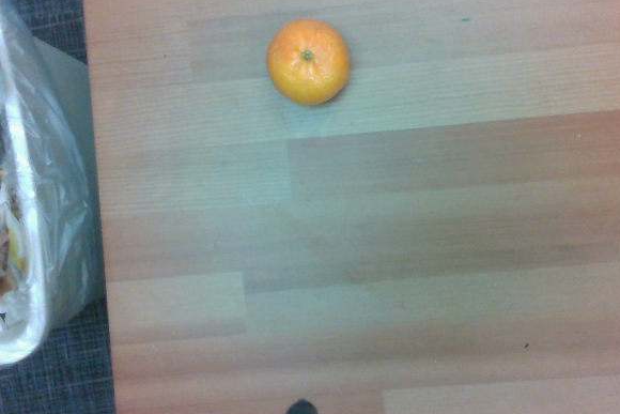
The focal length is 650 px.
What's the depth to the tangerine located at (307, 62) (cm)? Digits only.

39.1

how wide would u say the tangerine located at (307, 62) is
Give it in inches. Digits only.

2.0

